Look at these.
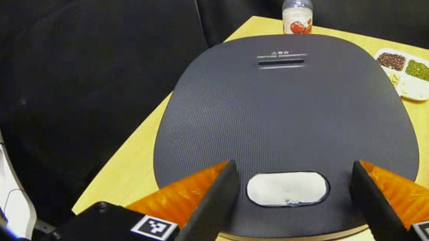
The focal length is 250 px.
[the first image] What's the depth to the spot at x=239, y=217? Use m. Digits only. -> 0.149
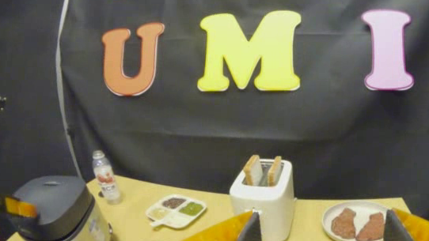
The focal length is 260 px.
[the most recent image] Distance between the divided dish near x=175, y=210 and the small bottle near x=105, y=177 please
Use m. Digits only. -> 0.255
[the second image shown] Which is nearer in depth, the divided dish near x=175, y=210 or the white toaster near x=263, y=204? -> white toaster
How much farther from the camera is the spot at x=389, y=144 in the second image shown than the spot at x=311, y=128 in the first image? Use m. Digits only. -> 0.526
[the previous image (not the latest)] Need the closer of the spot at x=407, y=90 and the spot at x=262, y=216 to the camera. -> spot at x=262, y=216
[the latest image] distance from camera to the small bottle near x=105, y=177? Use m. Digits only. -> 0.749
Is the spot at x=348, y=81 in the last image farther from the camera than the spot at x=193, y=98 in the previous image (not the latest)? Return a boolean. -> true
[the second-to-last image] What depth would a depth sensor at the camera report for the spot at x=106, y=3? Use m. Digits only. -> 0.603
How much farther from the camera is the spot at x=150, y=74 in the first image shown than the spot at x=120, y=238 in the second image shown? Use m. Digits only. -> 0.242
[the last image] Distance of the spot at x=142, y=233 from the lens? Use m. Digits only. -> 0.636
